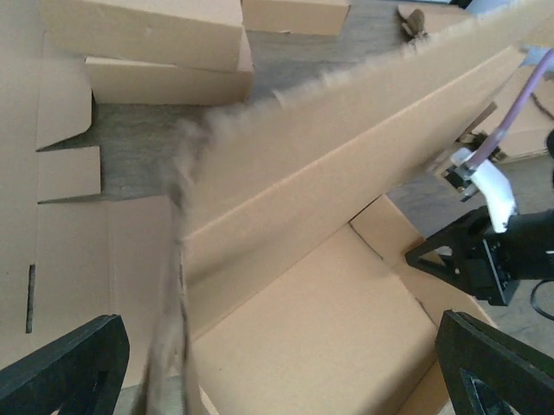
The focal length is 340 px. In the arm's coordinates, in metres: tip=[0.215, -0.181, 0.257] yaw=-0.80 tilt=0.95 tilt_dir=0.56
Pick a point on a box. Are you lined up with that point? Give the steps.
Box: at (191, 34)
Where the gripper would land, going straight down: (207, 371)
Gap right in the image ≈ -0.053 m
Gap up in the image ≈ 0.298 m
Image right, in the arm's axes = (cos(yaw), sin(yaw)) = (cos(-0.80), sin(-0.80)) = (0.697, -0.717)
Image up, in the arm's axes = (-sin(yaw), cos(yaw)) = (0.717, 0.697)
Move = gap right · image right + gap up · image up = -0.053 · (0.697, -0.717) + 0.298 · (0.717, 0.697) = (0.177, 0.246) m
Goal = tip + move = (0.215, -0.181) + (0.177, 0.246) = (0.392, 0.065) m
Length of the move = √(0.177² + 0.246²) = 0.303 m
Lined up (within 0.02 m)? 0.303 ≥ 0.02, so no
